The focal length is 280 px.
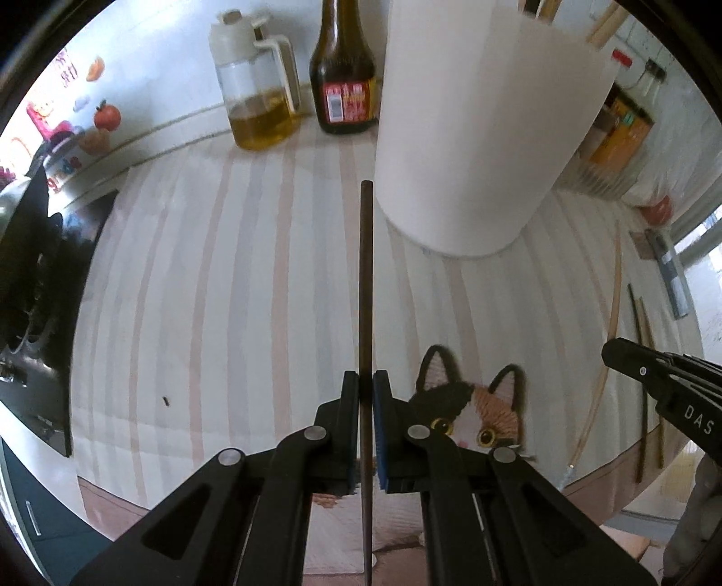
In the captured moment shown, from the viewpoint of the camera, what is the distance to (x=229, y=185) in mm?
261

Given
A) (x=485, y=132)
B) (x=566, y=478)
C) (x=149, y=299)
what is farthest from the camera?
(x=149, y=299)

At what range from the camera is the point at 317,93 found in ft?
0.75

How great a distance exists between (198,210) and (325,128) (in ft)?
0.57

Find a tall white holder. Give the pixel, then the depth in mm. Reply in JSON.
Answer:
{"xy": [479, 135], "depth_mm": 118}

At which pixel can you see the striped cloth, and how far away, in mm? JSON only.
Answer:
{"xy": [226, 293], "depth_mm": 217}

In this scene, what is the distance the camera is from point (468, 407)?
0.606 ft

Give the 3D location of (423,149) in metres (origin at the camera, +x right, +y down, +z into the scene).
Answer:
(0.036, -0.095, 0.147)

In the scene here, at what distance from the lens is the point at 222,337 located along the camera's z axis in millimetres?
203

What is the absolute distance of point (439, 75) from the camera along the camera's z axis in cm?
9.8

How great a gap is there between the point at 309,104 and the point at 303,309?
0.28 metres

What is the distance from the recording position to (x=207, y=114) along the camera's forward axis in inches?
10.52

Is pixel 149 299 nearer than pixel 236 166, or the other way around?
pixel 149 299

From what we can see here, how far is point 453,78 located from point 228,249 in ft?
0.74

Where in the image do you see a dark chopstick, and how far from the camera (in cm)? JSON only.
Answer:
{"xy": [366, 280], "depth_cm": 12.4}

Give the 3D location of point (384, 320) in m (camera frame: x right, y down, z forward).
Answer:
(0.015, 0.011, 0.209)

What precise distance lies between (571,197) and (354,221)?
28.8 cm

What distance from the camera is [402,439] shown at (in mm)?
77

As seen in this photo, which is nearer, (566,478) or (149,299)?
(566,478)

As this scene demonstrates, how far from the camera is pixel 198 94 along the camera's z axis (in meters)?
0.24
